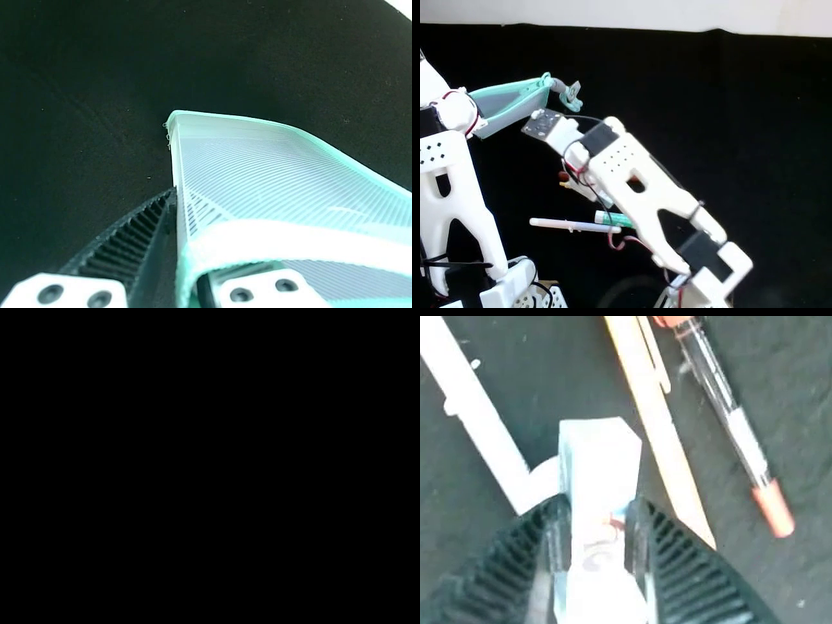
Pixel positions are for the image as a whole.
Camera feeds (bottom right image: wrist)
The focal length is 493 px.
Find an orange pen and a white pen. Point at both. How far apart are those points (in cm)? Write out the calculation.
Orange pen: at (645, 392), depth: about 20.0 cm
White pen: at (444, 361), depth: about 20.0 cm
Difference in the image plane: about 8.2 cm
Depth difference = 20.0 - 20.0 = 0.0 cm
Straight-line distance = sqrt(difference in the image plane^2 + depth difference^2) = sqrt(8.2^2 + 0.0^2) = 8.2 cm
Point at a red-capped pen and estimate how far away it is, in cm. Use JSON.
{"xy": [706, 365], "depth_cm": 20.3}
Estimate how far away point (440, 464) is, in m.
0.216
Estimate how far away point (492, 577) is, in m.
0.099
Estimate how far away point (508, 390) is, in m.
0.207
